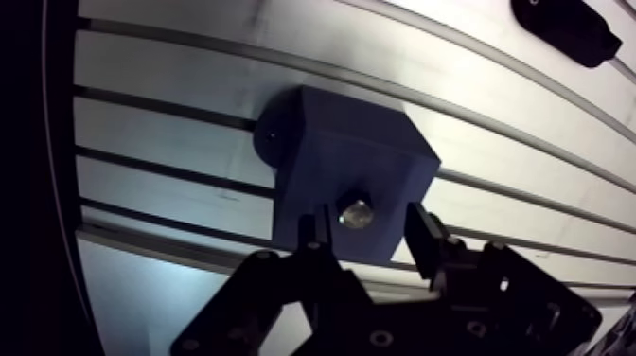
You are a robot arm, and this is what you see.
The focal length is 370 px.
Between the spot at 96,223 and the bolt near 357,213, the one closer to the camera is the bolt near 357,213.
The depth of the block near 350,151 is 175 mm.
The nearer to the camera, of the spot at 470,111 and the spot at 567,222, is the spot at 470,111.
Comparing how far the spot at 389,236 and the spot at 191,281 are from the camera, the nearer is the spot at 389,236.
